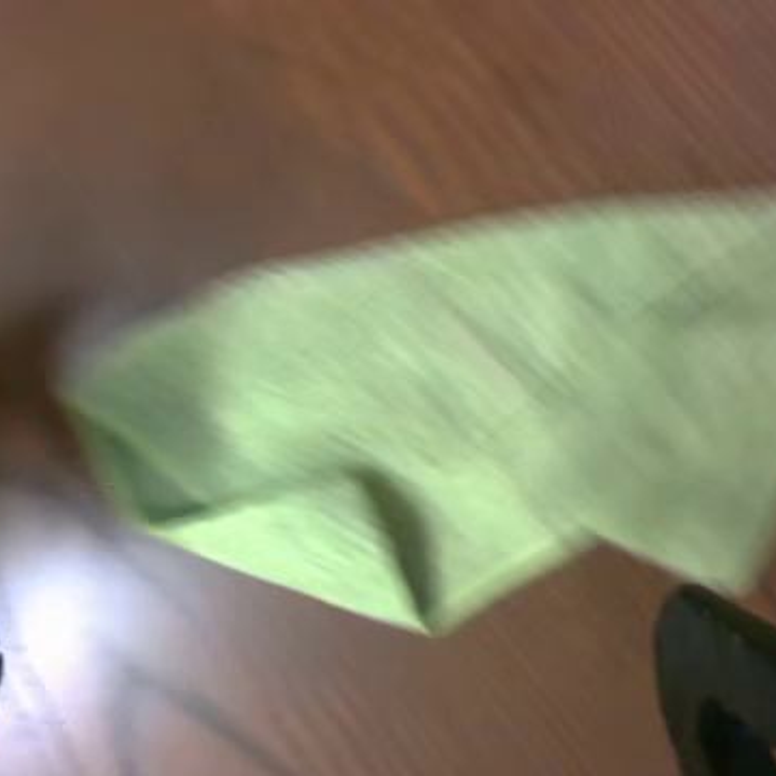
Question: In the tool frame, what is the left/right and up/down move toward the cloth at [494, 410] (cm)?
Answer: 7.3 to the right; 5.9 down

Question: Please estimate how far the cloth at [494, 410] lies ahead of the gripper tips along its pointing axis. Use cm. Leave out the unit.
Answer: 18.8

